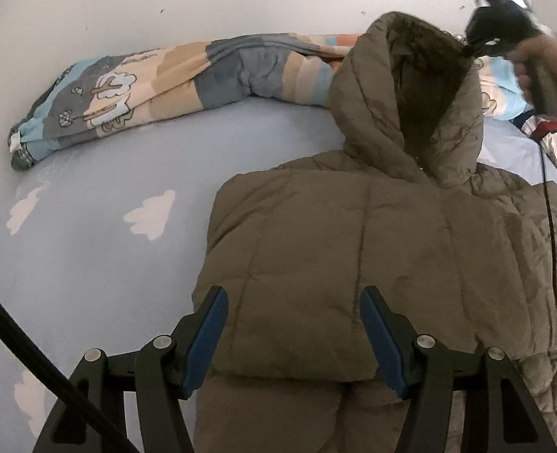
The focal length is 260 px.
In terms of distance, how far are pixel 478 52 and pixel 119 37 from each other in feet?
3.66

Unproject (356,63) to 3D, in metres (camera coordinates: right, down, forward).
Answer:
(0.107, -0.232, 0.300)

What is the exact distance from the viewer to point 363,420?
12.3cm

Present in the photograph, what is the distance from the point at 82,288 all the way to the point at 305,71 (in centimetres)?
50.7

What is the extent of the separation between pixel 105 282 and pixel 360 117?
376 millimetres

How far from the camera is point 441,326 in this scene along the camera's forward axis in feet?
0.38

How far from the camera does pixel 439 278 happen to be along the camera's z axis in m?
0.14

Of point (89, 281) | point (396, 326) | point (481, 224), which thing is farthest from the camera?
point (89, 281)

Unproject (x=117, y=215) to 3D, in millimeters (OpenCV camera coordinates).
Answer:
(-225, -14, 305)

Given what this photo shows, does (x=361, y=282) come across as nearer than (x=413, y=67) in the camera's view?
Yes

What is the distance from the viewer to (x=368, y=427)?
119 mm

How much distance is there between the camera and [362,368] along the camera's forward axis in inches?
4.88

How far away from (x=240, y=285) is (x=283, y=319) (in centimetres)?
3.8

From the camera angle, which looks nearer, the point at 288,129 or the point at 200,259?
the point at 200,259

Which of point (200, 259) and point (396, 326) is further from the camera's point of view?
point (200, 259)

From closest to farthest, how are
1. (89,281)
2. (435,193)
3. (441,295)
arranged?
(441,295) → (435,193) → (89,281)

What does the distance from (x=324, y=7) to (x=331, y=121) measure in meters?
0.61

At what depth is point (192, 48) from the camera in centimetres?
51.0

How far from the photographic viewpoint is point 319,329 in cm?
13.3

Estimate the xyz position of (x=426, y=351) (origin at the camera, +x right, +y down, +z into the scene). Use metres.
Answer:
(0.046, 0.039, 0.063)

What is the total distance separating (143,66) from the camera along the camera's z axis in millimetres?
480

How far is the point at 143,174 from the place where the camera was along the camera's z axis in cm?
36.2
